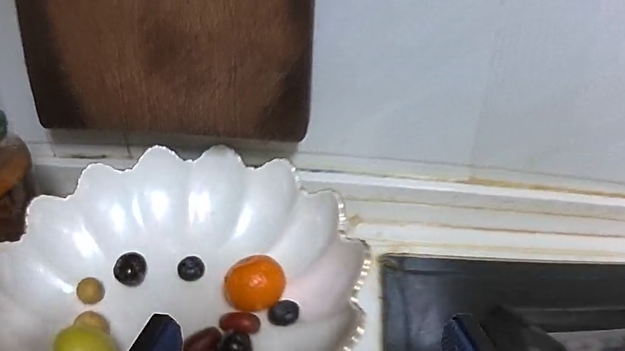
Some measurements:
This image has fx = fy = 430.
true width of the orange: 4.6 cm
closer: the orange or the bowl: the orange
